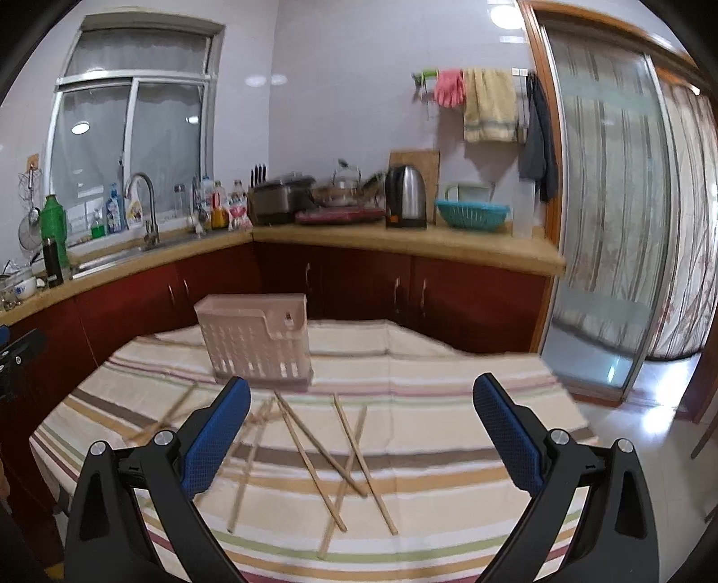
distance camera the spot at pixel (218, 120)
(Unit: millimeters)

1253

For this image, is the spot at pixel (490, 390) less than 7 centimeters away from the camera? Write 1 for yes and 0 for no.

0

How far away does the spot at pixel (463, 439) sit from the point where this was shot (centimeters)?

32.9

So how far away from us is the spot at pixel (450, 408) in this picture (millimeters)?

389

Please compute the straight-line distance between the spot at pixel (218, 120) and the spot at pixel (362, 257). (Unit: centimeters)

139.1

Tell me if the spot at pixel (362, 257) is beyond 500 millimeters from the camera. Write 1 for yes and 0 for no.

1

